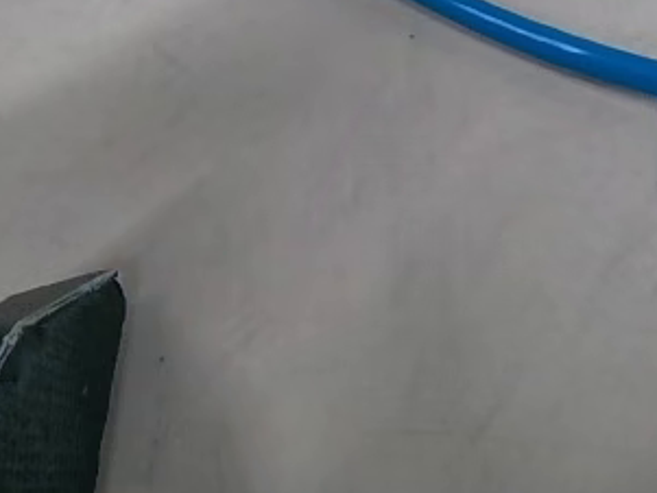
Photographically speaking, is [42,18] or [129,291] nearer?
[129,291]

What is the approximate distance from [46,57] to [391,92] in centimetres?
5.5

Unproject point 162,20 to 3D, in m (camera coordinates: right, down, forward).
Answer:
(-0.026, -0.036, 0.135)

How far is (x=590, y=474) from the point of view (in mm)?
92

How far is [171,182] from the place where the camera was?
118 millimetres

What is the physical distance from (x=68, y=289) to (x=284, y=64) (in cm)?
5.3

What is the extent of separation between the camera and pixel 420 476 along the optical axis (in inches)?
3.67

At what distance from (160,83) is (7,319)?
0.191ft

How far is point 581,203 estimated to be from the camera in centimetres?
10.8

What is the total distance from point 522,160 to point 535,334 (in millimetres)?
25

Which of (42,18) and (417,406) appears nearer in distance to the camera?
(417,406)

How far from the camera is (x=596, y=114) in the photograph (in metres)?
0.12

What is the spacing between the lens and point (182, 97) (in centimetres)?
12.6

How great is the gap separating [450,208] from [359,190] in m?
0.01

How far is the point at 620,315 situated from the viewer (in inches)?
3.96

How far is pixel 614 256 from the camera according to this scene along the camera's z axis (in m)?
0.10

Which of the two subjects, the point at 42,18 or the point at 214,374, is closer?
the point at 214,374

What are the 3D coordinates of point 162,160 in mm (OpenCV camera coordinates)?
(-23, -12, 120)

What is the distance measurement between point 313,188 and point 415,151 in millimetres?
15

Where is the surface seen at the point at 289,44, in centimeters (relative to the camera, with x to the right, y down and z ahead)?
(-0.6, -3.1, 12.9)

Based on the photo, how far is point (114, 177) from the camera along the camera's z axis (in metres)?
0.12
